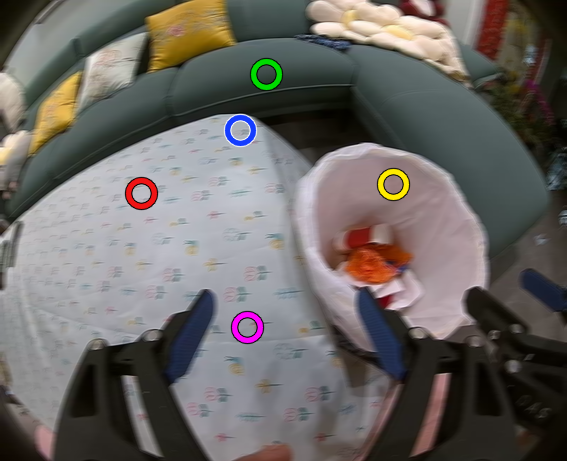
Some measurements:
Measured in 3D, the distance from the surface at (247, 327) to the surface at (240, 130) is 297 mm.
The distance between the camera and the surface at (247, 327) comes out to 194 mm.
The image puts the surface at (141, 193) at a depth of 280 mm.
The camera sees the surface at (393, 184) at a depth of 308 mm.
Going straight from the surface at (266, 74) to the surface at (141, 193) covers 598 mm.
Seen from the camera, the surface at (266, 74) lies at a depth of 606 mm.
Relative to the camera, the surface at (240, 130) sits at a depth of 332 mm.
